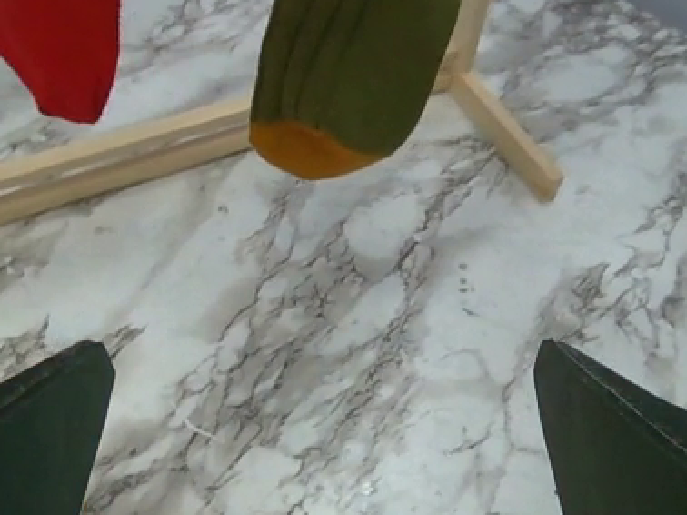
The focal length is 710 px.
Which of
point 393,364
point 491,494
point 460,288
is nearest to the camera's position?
point 491,494

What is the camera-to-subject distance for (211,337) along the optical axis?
42.8 cm

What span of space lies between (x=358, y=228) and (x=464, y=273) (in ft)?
0.255

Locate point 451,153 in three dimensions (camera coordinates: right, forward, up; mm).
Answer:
(82, 540, 78)

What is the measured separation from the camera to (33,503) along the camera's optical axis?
0.114 meters

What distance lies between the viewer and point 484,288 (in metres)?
0.466

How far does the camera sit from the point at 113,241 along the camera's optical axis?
0.467m

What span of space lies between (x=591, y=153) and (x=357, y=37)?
1.105 feet

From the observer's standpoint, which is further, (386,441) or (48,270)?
(48,270)

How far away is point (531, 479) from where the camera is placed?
38.8cm

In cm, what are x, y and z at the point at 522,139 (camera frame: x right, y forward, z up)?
(13.1, 52.0, 8.6)

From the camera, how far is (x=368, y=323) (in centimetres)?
44.2

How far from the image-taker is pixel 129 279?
449 mm

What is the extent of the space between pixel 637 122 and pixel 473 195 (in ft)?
0.566

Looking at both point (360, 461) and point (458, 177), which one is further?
point (458, 177)

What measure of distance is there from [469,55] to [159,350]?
1.047 feet

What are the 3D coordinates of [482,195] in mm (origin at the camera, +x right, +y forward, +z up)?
(101, 515, 45)

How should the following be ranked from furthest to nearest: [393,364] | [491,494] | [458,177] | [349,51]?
[458,177] > [393,364] > [491,494] > [349,51]

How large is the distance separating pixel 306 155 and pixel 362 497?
0.608 ft

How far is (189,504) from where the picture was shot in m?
0.367

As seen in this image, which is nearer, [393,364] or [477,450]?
[477,450]

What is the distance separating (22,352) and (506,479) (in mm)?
284

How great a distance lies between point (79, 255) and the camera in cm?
45.7
